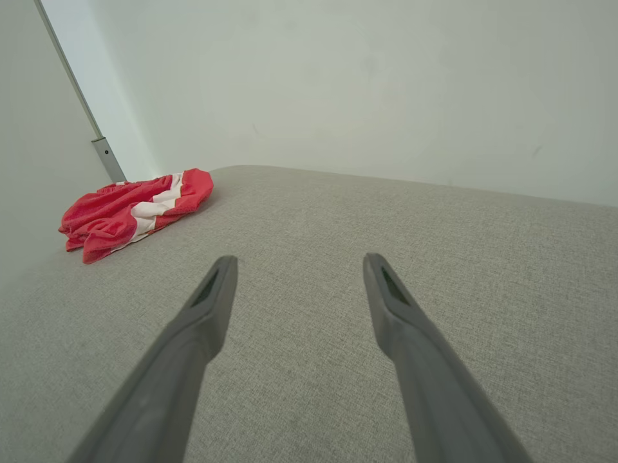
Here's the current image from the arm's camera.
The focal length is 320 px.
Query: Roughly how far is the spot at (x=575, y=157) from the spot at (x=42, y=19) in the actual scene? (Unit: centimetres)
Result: 129.7 cm
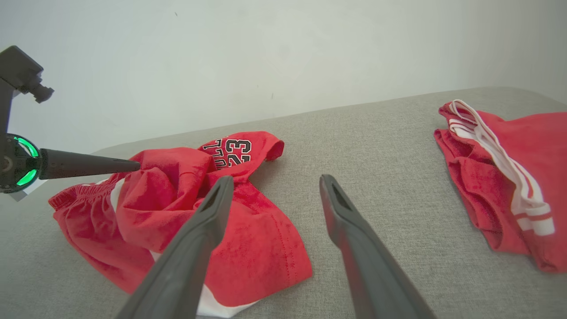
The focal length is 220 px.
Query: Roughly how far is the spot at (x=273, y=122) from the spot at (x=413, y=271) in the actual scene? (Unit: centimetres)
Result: 32.9 cm
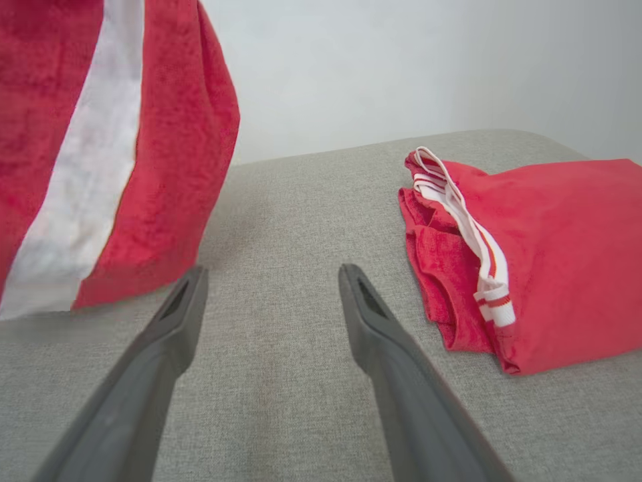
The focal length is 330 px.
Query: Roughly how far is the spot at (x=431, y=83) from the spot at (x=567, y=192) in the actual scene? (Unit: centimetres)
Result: 40.7 cm
